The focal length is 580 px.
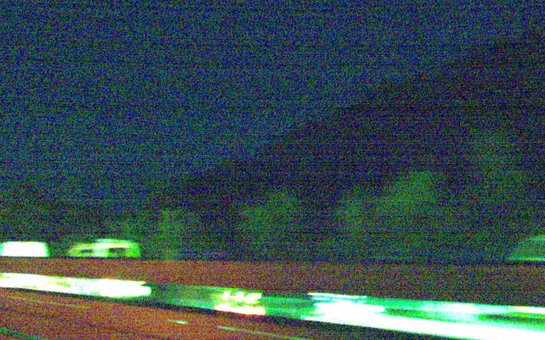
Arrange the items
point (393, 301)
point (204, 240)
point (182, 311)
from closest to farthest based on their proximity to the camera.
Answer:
point (182, 311)
point (393, 301)
point (204, 240)

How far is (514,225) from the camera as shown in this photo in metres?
26.3

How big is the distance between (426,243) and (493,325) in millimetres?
28155

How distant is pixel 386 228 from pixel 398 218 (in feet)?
4.03

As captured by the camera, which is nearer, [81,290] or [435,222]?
[81,290]

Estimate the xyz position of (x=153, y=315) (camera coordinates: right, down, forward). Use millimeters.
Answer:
(-2149, 2607, 10772)

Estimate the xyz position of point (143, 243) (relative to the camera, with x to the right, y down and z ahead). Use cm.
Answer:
(-1158, 660, 5441)

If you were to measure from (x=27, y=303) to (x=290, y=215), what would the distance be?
721 inches

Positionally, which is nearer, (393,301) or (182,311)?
(182,311)

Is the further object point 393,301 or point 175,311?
point 393,301

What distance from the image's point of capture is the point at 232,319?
11080 millimetres

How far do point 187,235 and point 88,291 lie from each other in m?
47.2

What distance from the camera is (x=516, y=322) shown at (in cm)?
201

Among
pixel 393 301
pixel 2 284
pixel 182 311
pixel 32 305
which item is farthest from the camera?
pixel 32 305

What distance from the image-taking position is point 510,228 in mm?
26342

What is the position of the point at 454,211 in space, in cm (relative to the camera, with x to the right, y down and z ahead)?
(975, 216, 3032)

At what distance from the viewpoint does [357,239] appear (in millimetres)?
34052

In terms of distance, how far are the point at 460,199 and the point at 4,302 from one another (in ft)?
72.6

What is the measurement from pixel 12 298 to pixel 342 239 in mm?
18221

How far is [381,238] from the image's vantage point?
32.1 m

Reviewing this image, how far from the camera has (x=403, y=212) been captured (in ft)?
99.7

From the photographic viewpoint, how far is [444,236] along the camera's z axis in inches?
1144

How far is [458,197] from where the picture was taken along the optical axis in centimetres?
3042
